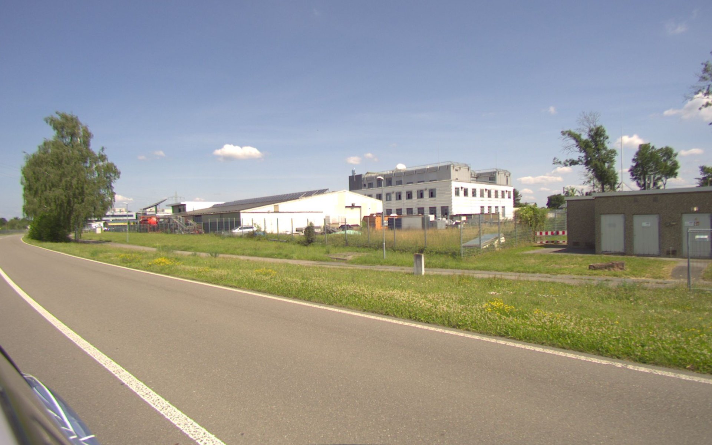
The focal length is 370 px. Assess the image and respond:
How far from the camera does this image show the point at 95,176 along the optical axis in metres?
46.9

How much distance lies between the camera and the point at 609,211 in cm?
2004

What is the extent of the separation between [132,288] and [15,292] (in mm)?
2644

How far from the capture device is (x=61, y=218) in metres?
45.3

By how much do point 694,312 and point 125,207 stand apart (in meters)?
54.4

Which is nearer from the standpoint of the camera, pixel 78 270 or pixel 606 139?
pixel 78 270

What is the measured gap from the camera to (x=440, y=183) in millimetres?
75774

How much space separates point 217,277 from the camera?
418 inches

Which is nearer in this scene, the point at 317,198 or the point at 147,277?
the point at 147,277

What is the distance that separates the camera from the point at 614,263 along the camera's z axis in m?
16.0

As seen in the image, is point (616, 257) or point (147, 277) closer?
point (147, 277)

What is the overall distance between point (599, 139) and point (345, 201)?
4371 cm

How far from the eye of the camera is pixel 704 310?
6857 millimetres

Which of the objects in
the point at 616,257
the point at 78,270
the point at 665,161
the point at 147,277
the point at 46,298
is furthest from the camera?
the point at 665,161

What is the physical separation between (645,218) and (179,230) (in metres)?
56.9

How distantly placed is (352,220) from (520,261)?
161 feet

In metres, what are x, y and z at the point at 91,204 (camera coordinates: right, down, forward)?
(-30.71, -1.90, 43.76)

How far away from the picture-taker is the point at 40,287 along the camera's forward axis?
32.1ft

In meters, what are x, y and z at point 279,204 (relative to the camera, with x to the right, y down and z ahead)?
(-11.05, -2.54, 57.19)

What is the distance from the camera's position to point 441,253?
22430mm

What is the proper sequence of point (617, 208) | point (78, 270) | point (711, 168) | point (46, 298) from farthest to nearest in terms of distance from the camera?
point (711, 168), point (617, 208), point (78, 270), point (46, 298)

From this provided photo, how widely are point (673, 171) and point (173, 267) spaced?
74.0 meters

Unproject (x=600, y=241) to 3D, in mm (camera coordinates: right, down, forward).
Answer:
(13779, 1089, 20392)
